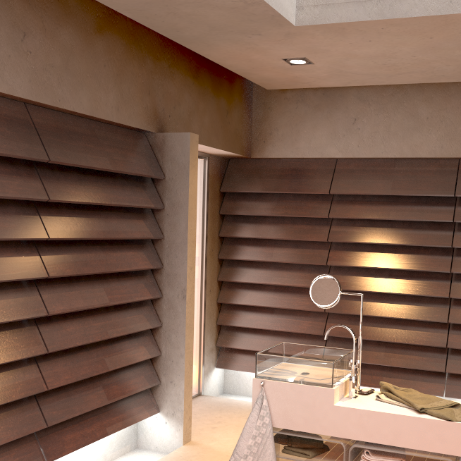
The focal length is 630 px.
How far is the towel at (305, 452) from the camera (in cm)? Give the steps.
Edges: (281, 451), (328, 450)
True size ≈ 23.5 cm
Size in pixels = √((328 - 281)² + (451 - 450)²) = 47 px
Distance = focal length · true size / size in pixels = 630 · 23.5 / 47 = 315.0 cm
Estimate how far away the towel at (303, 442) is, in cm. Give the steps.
Edges: (287, 441), (324, 445)
True size ≈ 19.3 cm
Size in pixels = √((324 - 287)² + (445 - 441)²) = 37 px
Distance = focal length · true size / size in pixels = 630 · 19.3 / 37 = 328.6 cm
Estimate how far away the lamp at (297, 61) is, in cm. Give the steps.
Edges: (285, 61), (310, 60)
True size ≈ 16.2 cm
Size in pixels = √((310 - 285)² + (61 - 60)²) = 25 px
Distance = focal length · true size / size in pixels = 630 · 16.2 / 25 = 408.2 cm
